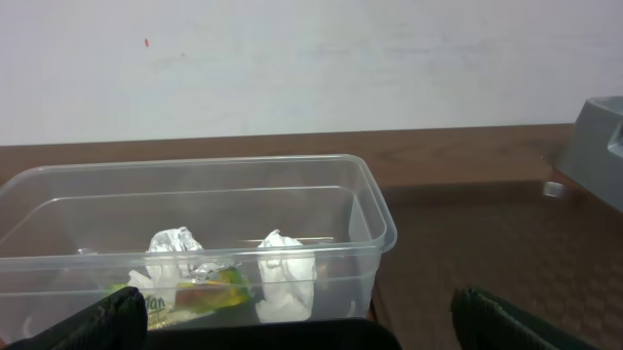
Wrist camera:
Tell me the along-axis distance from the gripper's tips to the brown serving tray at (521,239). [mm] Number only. 224
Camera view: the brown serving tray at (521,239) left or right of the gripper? right
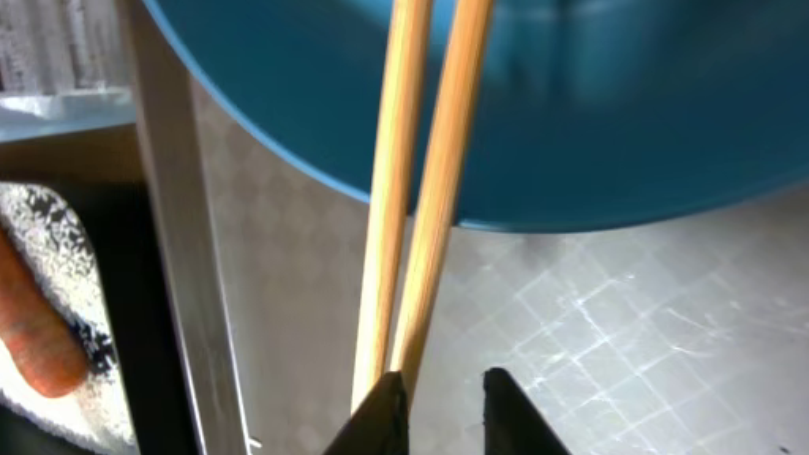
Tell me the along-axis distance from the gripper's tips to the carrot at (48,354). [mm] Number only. 138
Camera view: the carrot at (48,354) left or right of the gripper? left
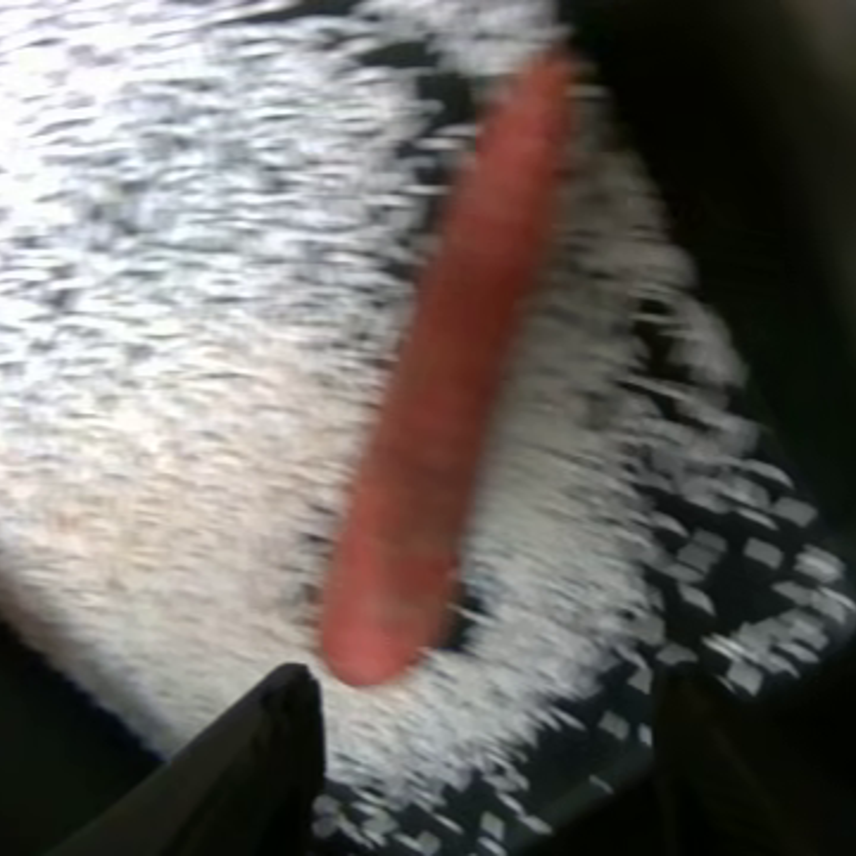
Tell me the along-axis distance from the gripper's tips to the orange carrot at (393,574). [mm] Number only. 51
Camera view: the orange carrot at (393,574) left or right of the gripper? left
